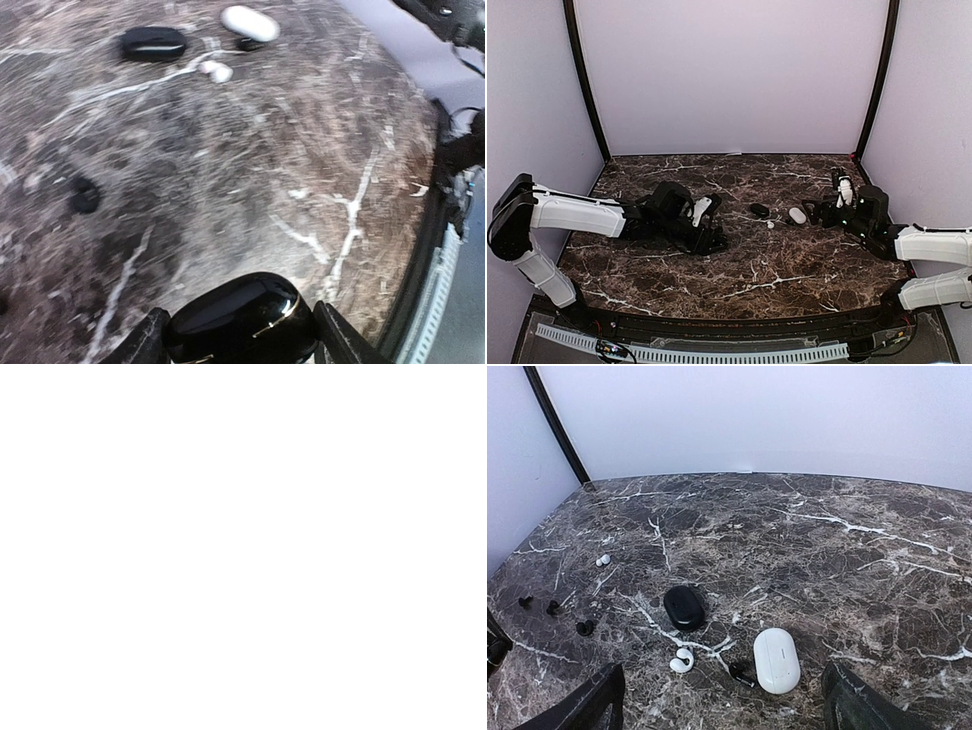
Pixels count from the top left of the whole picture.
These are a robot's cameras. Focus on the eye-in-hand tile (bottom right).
Compute the depth of the black oval glossy case @ x=684, y=607 in camera coordinates. 28.7 cm
Any idea how wide the black oval glossy case @ x=684, y=607 is? 3.8 cm
dist the black oval glossy case @ x=684, y=607 to the tiny black bud @ x=741, y=674? 9.9 cm
